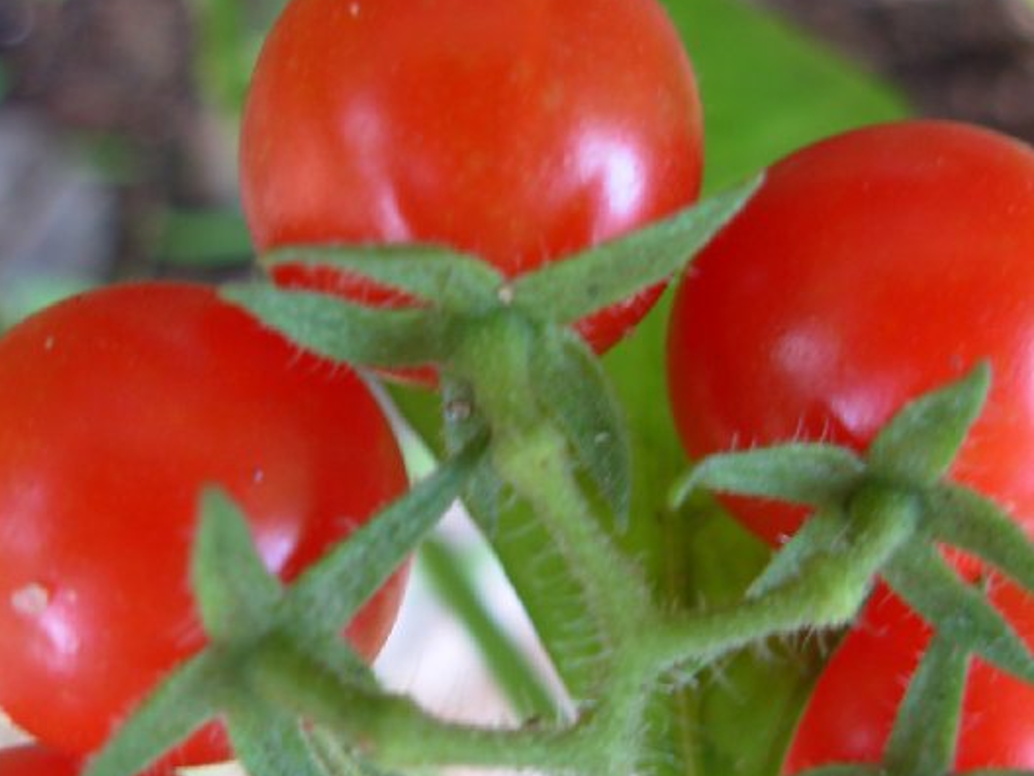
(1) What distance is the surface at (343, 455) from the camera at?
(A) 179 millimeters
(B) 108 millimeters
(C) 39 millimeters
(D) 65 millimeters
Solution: (B) 108 millimeters
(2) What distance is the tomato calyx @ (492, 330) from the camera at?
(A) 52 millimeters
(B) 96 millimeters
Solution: (B) 96 millimeters
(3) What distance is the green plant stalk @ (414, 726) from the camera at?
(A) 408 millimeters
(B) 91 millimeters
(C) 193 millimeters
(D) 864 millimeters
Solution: (B) 91 millimeters
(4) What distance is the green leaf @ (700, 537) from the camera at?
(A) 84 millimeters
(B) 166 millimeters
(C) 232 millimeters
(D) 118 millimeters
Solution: (D) 118 millimeters
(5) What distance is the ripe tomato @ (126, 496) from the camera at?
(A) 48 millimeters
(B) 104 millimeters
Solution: (B) 104 millimeters
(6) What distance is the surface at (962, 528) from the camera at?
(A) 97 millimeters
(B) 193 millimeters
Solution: (A) 97 millimeters
